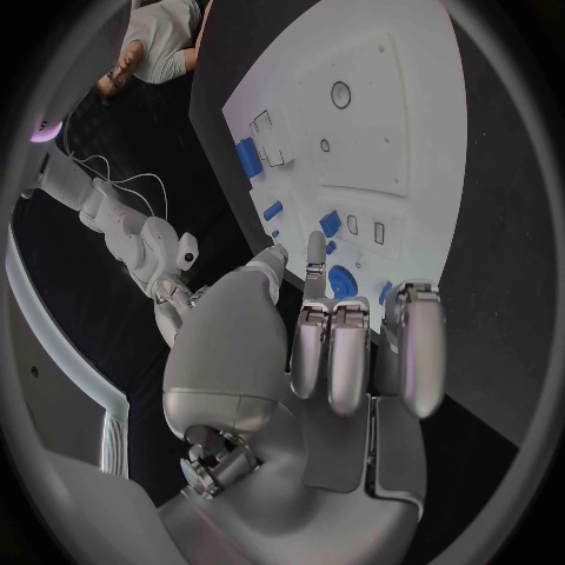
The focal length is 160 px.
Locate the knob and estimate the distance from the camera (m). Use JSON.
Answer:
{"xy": [343, 279], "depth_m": 0.253}

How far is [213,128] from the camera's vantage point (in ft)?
1.132

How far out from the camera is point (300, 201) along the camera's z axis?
0.816 ft

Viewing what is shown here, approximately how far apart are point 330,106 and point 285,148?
0.088 m

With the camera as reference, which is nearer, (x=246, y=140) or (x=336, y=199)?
(x=336, y=199)

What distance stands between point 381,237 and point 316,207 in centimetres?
10.7

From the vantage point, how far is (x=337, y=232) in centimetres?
21.3

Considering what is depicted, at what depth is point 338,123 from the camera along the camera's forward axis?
121 millimetres

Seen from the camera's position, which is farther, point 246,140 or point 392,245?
point 246,140

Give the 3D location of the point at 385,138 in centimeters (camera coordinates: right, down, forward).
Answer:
(8.5, -9.7, 9.7)

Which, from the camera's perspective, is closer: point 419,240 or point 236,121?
point 419,240

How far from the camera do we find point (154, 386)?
1.075 meters

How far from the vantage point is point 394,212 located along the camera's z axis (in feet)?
0.428

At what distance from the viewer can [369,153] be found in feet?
0.385

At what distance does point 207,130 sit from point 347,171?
1.540 ft

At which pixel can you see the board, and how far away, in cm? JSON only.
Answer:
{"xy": [401, 131], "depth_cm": 8.4}

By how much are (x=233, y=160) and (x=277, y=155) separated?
0.238 m

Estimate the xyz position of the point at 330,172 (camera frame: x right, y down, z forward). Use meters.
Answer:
(0.053, -0.103, 0.166)

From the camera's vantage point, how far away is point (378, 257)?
18.3 centimetres
